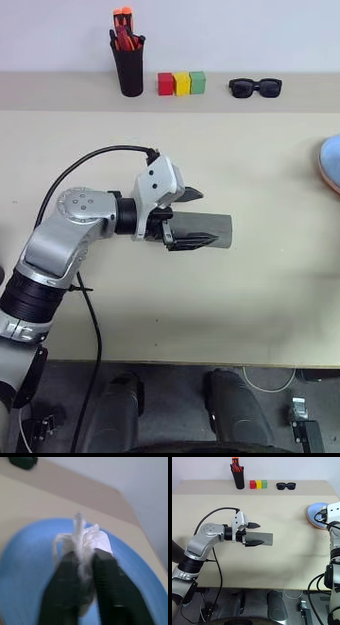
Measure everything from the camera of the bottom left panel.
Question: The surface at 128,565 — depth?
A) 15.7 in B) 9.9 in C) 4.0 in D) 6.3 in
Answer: B)

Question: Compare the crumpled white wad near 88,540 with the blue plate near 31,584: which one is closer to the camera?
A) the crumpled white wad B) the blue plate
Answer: A)

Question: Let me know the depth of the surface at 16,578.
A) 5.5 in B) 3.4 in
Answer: A)

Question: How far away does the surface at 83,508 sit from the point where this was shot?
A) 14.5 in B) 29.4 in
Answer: A)

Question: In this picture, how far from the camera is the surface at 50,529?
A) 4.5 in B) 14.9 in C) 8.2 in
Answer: C)

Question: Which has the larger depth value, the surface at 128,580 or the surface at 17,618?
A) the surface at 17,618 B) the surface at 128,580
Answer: A)

